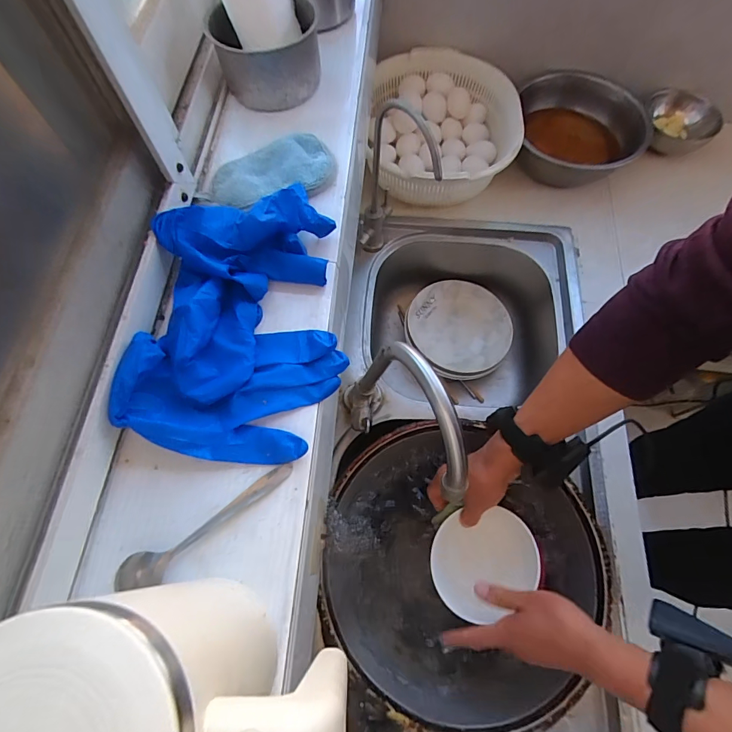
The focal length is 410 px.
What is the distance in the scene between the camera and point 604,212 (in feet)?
2.624

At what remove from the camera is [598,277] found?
87.2 centimetres

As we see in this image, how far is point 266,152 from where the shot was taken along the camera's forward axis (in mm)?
386

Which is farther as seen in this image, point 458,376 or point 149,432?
point 458,376

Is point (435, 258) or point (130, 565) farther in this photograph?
point (435, 258)

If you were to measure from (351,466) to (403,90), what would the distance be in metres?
0.681

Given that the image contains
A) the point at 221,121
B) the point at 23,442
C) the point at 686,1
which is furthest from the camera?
the point at 686,1

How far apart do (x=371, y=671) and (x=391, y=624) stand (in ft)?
0.200

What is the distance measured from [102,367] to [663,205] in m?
0.974

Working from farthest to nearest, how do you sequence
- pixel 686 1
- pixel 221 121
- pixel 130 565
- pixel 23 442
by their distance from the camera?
pixel 686 1 > pixel 221 121 > pixel 130 565 > pixel 23 442

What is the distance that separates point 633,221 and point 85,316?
36.74 inches

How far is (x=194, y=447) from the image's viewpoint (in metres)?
0.283

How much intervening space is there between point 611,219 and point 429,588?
0.754 meters

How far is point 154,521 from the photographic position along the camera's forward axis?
27.6 centimetres

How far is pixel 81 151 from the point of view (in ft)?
1.019

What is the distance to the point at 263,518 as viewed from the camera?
0.273 meters

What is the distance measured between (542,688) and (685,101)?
99.0 cm

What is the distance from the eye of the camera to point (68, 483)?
0.816 feet

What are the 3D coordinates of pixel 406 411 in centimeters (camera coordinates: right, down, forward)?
(6.0, 6.8, 61.3)

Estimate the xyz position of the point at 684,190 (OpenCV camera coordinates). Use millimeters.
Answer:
(610, -336, 786)

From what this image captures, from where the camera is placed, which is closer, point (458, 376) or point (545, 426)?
point (545, 426)

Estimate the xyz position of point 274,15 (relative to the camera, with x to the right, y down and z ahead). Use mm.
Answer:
(-91, -349, 409)

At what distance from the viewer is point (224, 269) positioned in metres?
0.314
